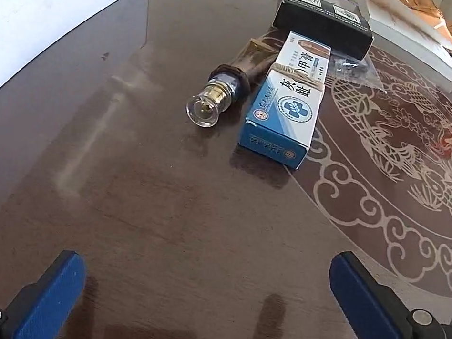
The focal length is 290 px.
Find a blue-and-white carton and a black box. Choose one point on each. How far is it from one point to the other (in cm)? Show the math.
Blue-and-white carton: pixel (279, 124), depth: about 16.5 cm
Black box: pixel (322, 21), depth: about 24.5 cm
Offset in the image plane: about 14.0 cm
Depth offset = 24.5 - 16.5 = 8.0 cm
Straight-line distance = sqrt(offset in the image plane^2 + depth offset^2) = sqrt(14.0^2 + 8.0^2) = 16.1 cm
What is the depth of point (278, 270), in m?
0.139
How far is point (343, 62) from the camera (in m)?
0.259
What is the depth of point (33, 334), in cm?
6.4
